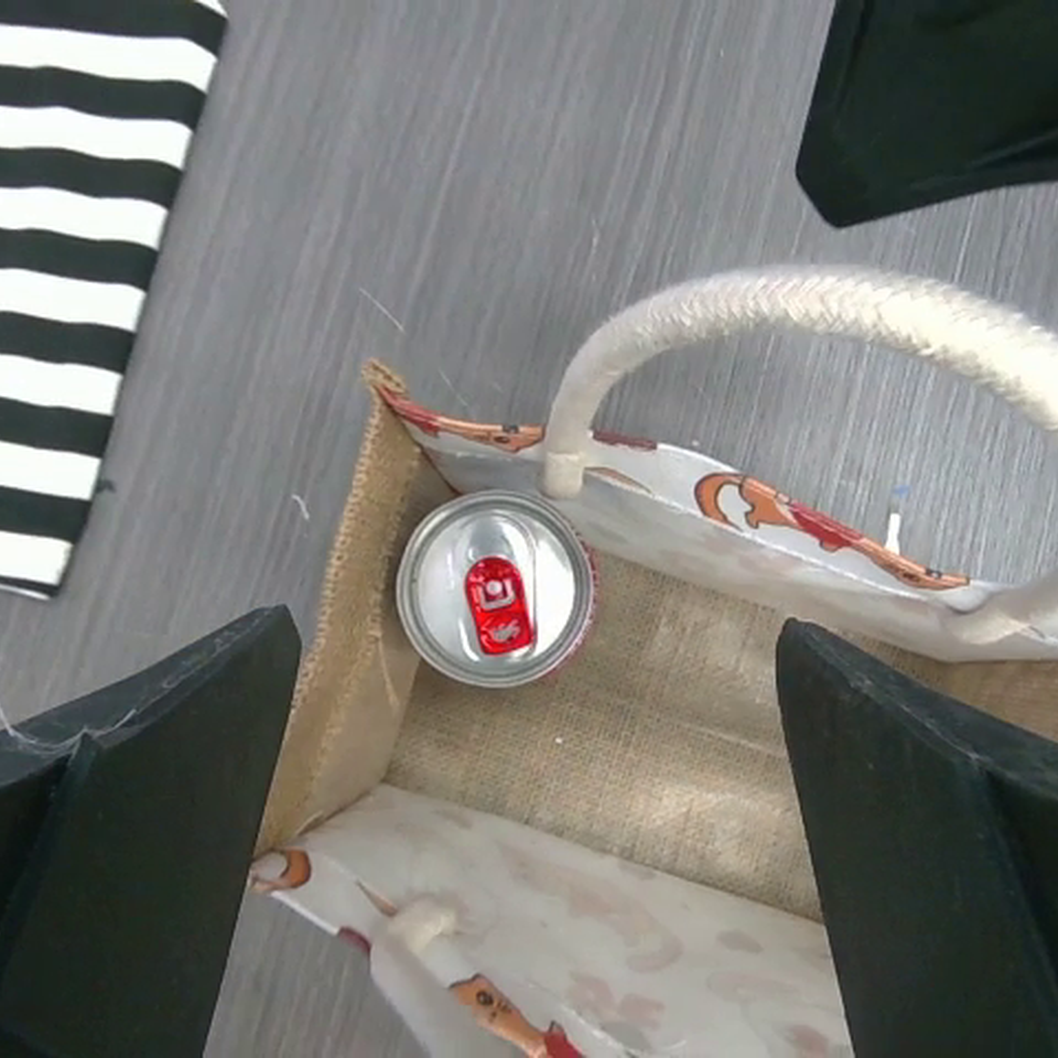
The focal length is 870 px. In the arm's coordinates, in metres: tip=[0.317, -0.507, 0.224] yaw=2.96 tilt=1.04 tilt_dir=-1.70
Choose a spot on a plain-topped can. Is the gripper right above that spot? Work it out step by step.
Plain-topped can: pixel (494, 585)
Where the gripper would land: (559, 642)
Error right in the image ≈ -0.016 m
Error up in the image ≈ 0.013 m
Image right, in the arm's axes = (cos(yaw), sin(yaw)) = (cos(2.96), sin(2.96)) = (-0.984, 0.181)
Image up, in the arm's axes = (-sin(yaw), cos(yaw)) = (-0.181, -0.984)
Move = error right × image right + error up × image up = -0.016 × (-0.984, 0.181) + 0.013 × (-0.181, -0.984) = (0.013, -0.016) m
New position = tip + move = (0.317, -0.507) + (0.013, -0.016) = (0.330, -0.523) m
Distance to move = √(0.013² + (-0.016)²) = 0.021 m
Lined up (within 0.02 m)? 0.021 ≥ 0.02, so no
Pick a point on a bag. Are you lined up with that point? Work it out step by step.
Bag: pixel (563, 865)
Where the gripper would land: (559, 642)
Error right in the image ≈ -0.004 m
Error up in the image ≈ -0.078 m
Image right, in the arm's axes = (cos(yaw), sin(yaw)) = (cos(2.96), sin(2.96)) = (-0.984, 0.181)
Image up, in the arm's axes = (-sin(yaw), cos(yaw)) = (-0.181, -0.984)
Move = error right × image right + error up × image up = -0.004 × (-0.984, 0.181) + (-0.078) × (-0.181, -0.984) = (0.018, 0.076) m
New position = tip + move = (0.317, -0.507) + (0.018, 0.076) = (0.335, -0.431) m
Distance to move = √(0.018² + 0.076²) = 0.078 m
Lined up (within 0.02 m)? 0.078 ≥ 0.02, so no
